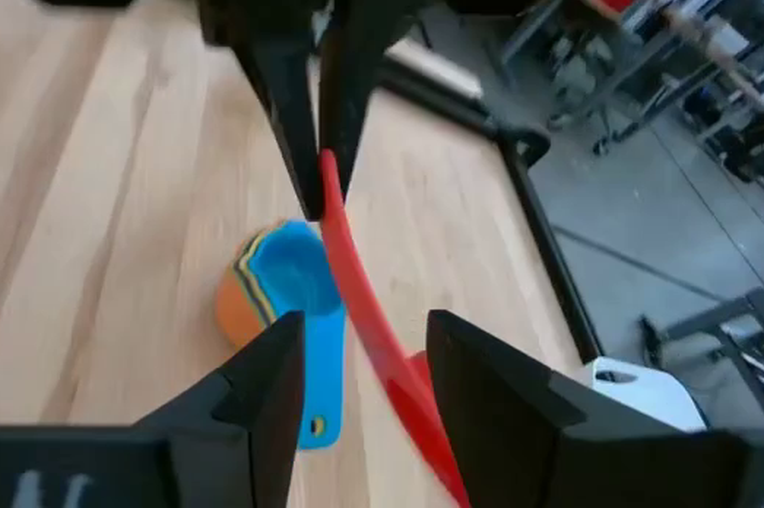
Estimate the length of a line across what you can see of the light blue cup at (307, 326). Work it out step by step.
Actual span ~ 13.1 cm
Edge pixels: (280, 226), (338, 436)
Span in the image = sqrt((338 - 280)**2 + (436 - 226)**2) = 218 px
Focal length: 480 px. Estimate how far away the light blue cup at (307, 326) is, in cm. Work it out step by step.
Depth = focal length * actual span / span in the image = 480 * 13.1 / 218 = 28.8 cm
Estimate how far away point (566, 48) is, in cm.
379.5
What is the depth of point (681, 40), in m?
2.887
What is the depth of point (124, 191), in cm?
34.0
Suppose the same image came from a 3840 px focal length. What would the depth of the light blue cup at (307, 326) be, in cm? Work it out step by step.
Depth = focal length * actual span / span in the image = 3840 * 13.1 / 218 = 230.8 cm
